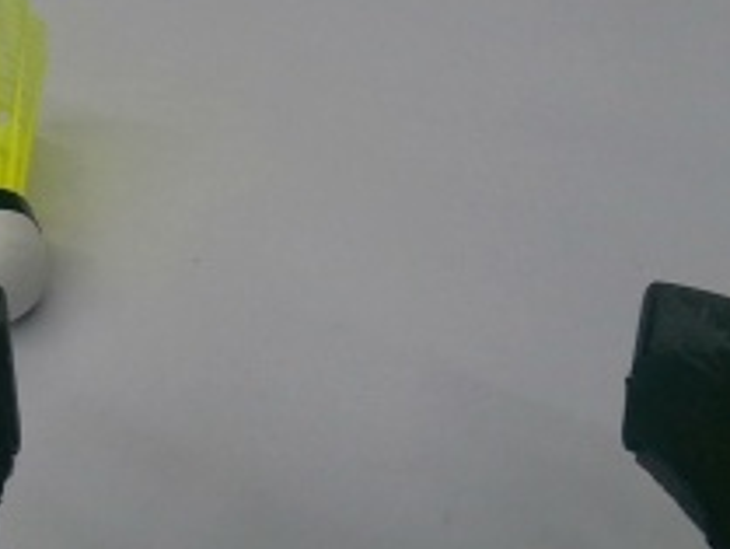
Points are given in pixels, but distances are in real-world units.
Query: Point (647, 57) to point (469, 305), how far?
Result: Approx. 12.2 cm.
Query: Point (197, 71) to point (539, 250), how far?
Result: Approx. 12.2 cm.
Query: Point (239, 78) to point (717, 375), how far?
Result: Approx. 18.3 cm.
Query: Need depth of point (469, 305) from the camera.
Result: Approx. 17.5 cm.
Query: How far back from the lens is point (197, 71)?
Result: Approx. 23.9 cm.
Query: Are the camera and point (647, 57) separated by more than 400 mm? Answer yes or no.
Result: No.
